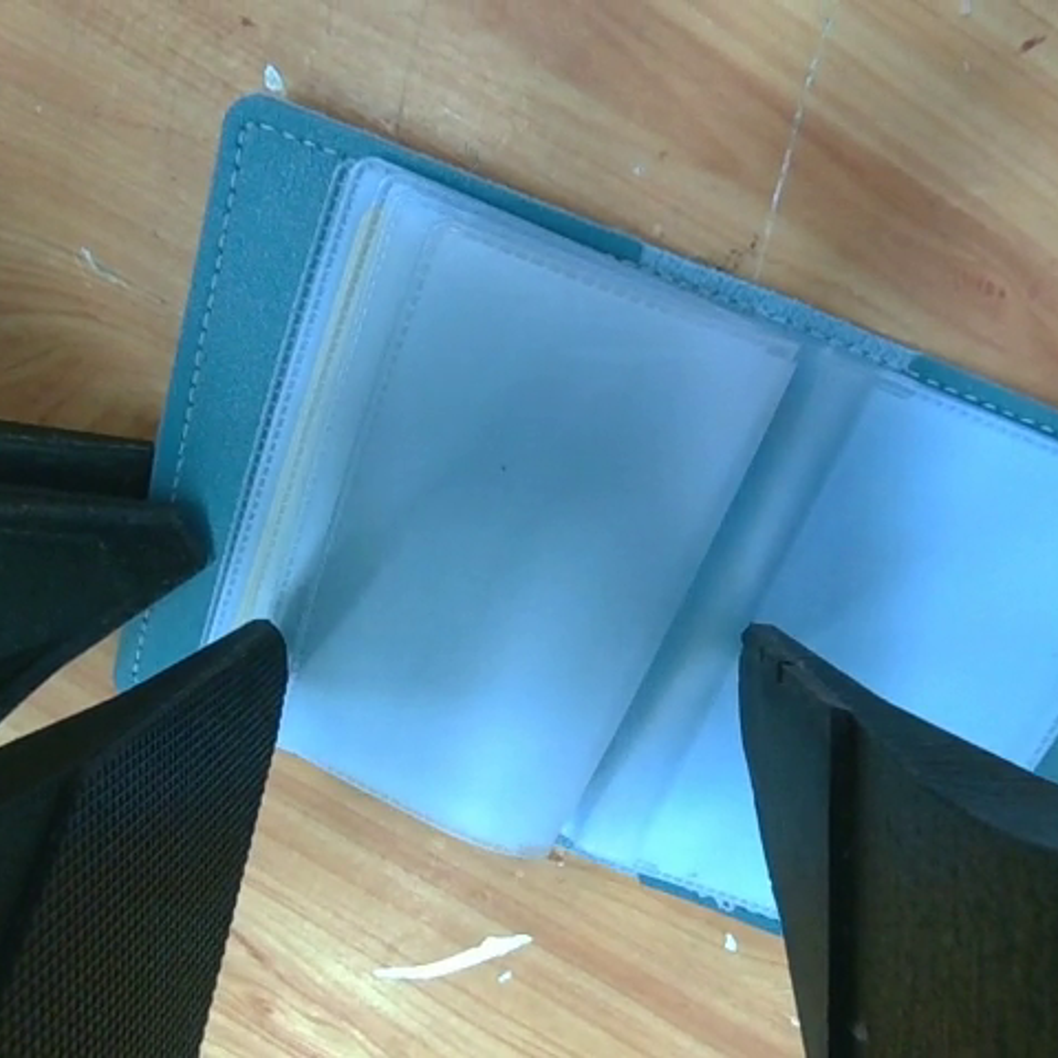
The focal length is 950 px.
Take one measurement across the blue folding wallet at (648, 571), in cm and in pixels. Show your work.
Real span ≈ 9.9 cm
Edges: (538, 853), (760, 290)
Span in pixels = √((760 - 538)² + (853 - 290)²) = 605 px
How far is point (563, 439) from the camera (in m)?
0.136
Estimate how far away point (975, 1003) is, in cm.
6.8
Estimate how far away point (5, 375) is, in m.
0.153
